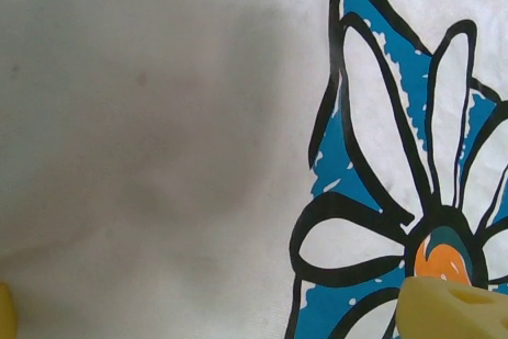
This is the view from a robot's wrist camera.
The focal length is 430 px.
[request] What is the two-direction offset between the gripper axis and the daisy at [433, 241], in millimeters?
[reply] right: 97, then down: 42
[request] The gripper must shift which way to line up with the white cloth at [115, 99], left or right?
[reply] left
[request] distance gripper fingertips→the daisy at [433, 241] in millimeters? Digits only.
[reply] 127
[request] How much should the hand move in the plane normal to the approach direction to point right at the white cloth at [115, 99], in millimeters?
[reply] left: 23, then up: 34
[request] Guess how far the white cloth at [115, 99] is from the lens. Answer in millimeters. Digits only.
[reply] 111
